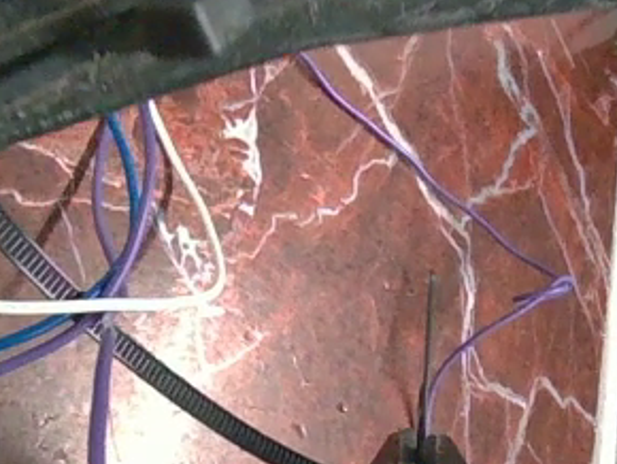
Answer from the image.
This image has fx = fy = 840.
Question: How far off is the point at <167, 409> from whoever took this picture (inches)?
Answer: The camera is 7.2 in from the point at <167, 409>.

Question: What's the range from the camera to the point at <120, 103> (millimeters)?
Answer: Its depth is about 88 mm.

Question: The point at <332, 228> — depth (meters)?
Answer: 0.230 m from the camera.

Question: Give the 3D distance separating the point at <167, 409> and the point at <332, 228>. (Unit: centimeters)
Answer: The distance is about 7.3 cm.

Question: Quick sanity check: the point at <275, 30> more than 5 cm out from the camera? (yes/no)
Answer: yes

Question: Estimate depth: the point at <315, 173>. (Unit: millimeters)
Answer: Approximately 232 mm.

